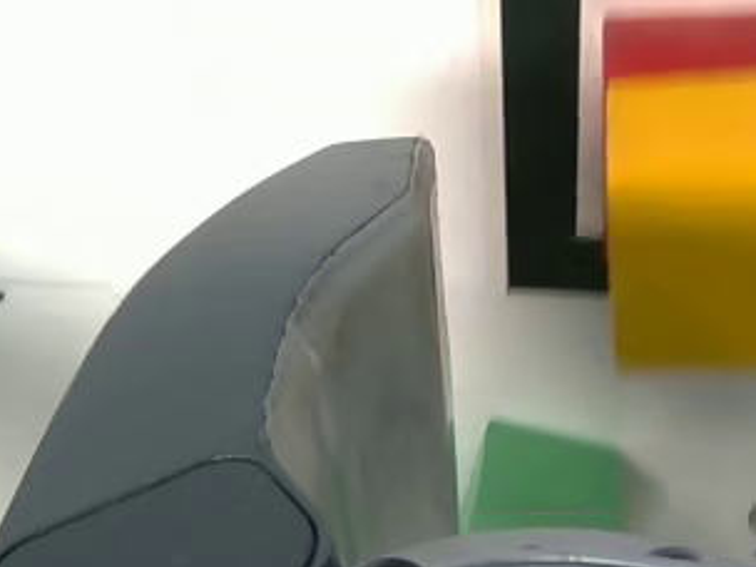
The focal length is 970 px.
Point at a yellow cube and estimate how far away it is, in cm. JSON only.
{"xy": [742, 175], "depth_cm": 15.5}
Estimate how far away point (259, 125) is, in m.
0.248
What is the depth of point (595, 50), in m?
0.225
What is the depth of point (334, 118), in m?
0.244
